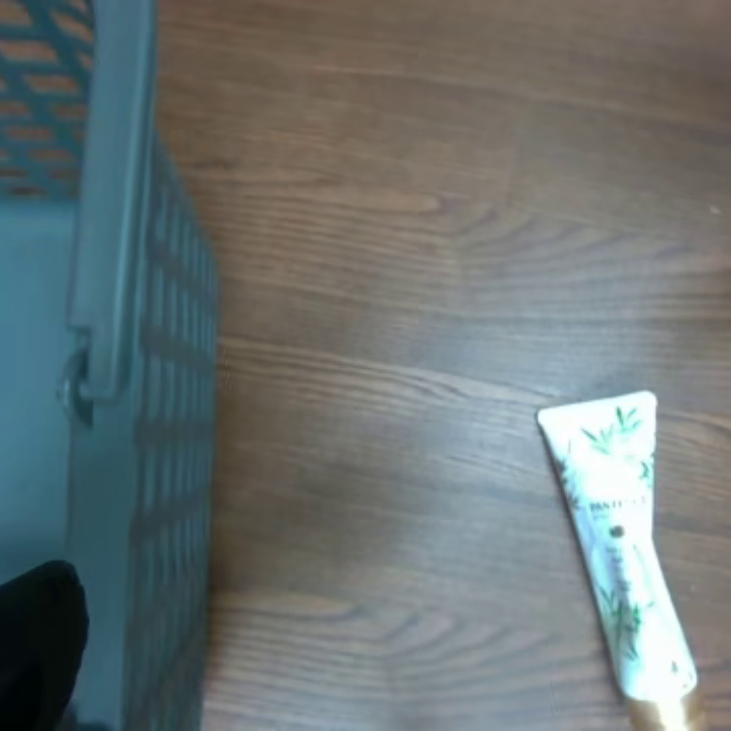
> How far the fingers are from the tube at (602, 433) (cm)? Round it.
36 centimeters
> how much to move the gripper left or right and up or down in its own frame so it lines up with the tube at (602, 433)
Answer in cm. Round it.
12 centimeters to the right / 16 centimeters down
